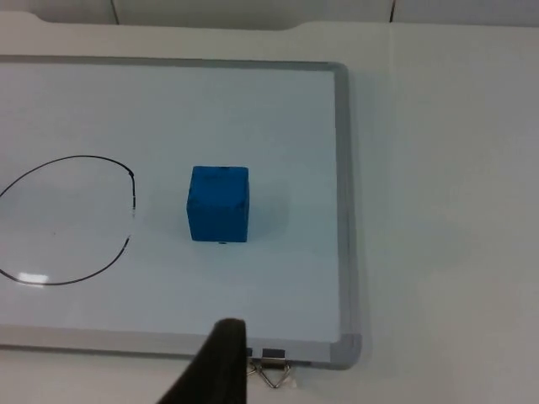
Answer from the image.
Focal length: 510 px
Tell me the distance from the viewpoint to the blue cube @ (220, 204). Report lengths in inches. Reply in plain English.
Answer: The distance from the camera to the blue cube @ (220, 204) is 16.8 in.
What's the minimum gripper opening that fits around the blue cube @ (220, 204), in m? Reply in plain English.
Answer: In reality, the blue cube @ (220, 204) is 0.052 m wide.
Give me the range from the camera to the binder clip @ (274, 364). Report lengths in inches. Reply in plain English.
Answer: The distance from the camera to the binder clip @ (274, 364) is 15.7 in.
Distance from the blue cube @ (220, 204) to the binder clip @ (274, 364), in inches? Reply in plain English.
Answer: The distance from the binder clip @ (274, 364) to the blue cube @ (220, 204) is 5.3 in.
